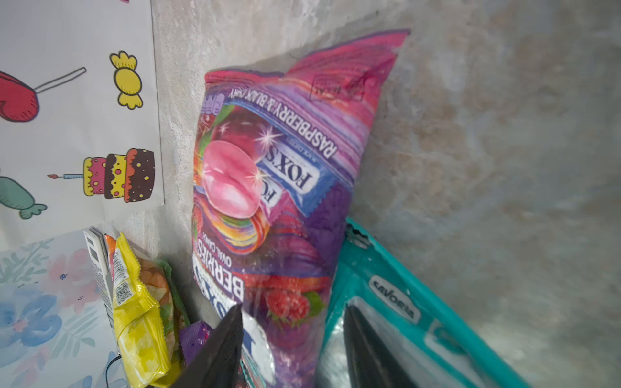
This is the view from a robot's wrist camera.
1. If x-coordinates increased from the right edge toward the left edge, would the pink-and-purple packet located at 283,131 have a lower x-coordinate than the teal snack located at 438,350?
no
2. From the middle of the image, which direction, left or right, should a sideways sweep go so that it meets the teal snack on its way to the border?
right
3. Ranked by vertical place in the image, with rank 1 nearest the top edge, which of the pink-and-purple packet located at 283,131 or the teal snack has the lower-numbered rank?
the pink-and-purple packet
